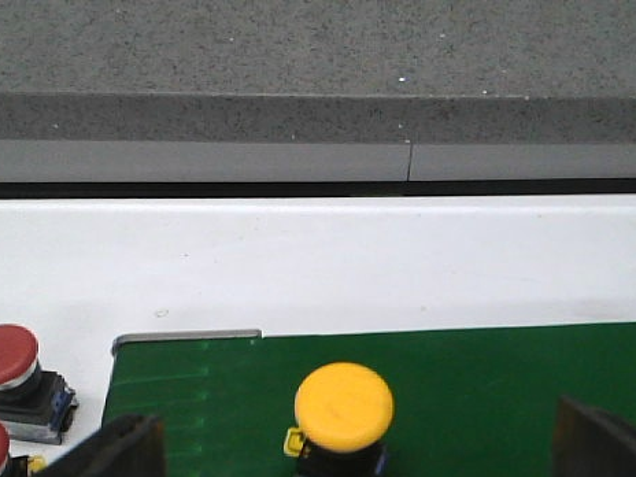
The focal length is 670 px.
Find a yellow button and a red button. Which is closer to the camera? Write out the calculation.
Yellow button: at (344, 403), depth ≈ 25.9 cm
Red button: at (0, 355), depth ≈ 34.4 cm
Depths: 25.9 < 34.4
Closer to the camera: yellow button
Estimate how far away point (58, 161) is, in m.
0.509
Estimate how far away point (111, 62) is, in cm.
47.8
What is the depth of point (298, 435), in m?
0.311
